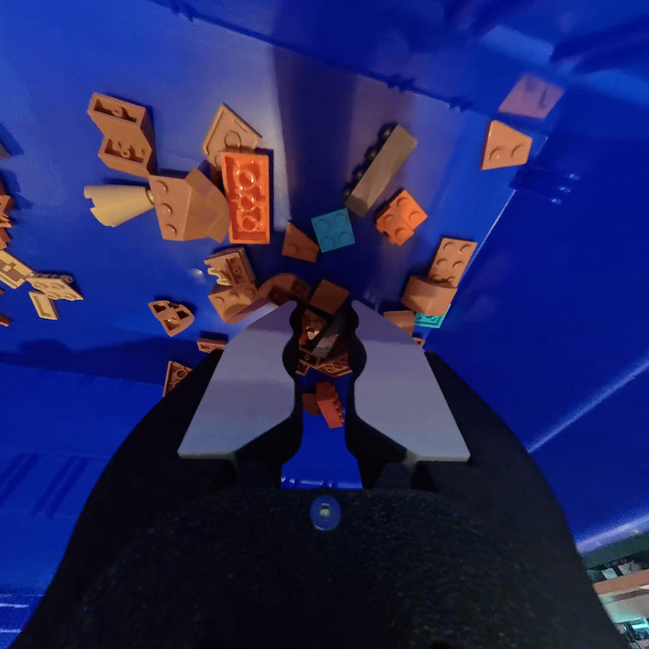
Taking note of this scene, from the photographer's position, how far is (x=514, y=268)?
10.9cm

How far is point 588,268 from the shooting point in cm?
8.3

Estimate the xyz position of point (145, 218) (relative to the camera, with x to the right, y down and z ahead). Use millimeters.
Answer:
(-78, -46, 118)

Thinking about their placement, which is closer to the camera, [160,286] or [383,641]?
[383,641]

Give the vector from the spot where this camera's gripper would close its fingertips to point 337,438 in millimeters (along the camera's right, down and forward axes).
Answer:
(9, 88, 44)

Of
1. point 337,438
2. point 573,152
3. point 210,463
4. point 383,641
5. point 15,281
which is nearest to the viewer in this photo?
point 383,641

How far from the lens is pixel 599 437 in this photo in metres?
0.075

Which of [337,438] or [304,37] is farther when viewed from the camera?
[337,438]

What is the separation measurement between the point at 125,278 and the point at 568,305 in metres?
0.184

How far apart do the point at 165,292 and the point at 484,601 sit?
15.7cm

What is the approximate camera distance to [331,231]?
0.390ft

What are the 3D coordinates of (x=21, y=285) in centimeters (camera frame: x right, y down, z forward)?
(-15.3, -2.0, 13.8)

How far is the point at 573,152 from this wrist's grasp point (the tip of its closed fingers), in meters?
0.110

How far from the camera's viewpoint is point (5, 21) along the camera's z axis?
83 millimetres

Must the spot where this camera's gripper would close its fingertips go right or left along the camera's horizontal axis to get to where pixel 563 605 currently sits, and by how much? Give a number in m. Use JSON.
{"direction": "right", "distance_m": 0.035}

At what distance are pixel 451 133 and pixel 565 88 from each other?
44mm

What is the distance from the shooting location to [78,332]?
0.511 feet

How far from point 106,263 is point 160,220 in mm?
46

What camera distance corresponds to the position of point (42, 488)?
0.438 ft

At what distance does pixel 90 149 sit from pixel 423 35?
119mm

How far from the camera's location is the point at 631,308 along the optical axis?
0.072m

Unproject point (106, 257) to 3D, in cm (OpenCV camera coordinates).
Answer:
(-10.3, -3.2, 12.9)

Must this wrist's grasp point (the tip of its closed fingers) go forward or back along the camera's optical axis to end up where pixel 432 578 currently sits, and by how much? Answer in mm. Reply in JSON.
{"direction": "back", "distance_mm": 102}

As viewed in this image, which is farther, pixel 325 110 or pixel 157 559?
pixel 325 110

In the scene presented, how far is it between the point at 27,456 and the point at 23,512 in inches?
1.12

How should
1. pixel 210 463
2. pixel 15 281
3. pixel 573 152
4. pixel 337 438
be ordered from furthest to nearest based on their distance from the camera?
pixel 337 438 → pixel 15 281 → pixel 573 152 → pixel 210 463

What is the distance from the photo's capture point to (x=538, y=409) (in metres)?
0.092
